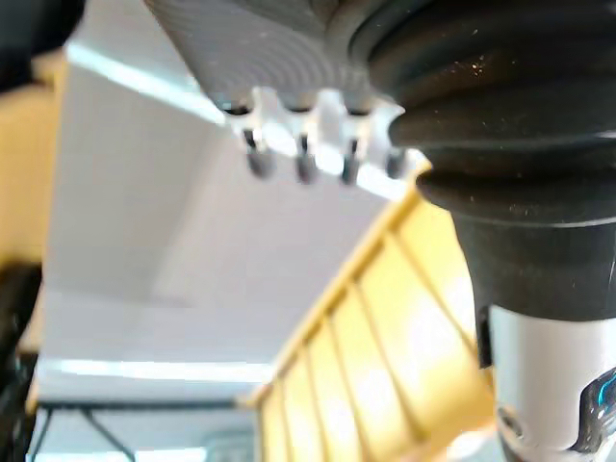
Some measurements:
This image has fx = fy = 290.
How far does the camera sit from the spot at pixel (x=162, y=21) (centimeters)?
7.4

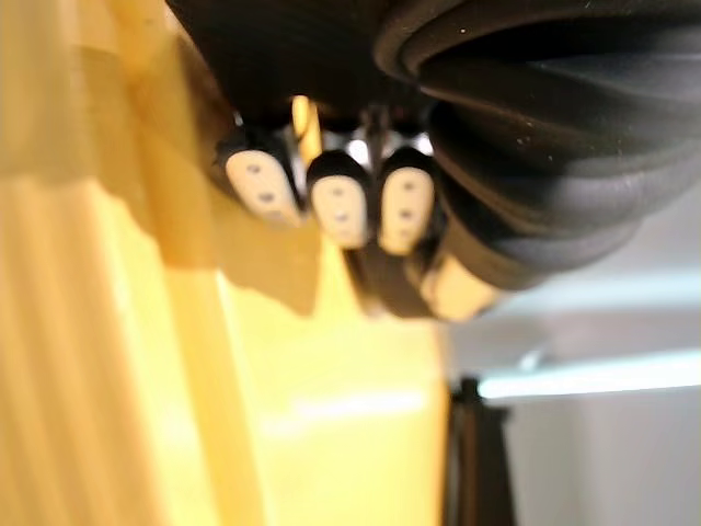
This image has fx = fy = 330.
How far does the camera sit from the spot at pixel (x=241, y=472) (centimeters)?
10.8

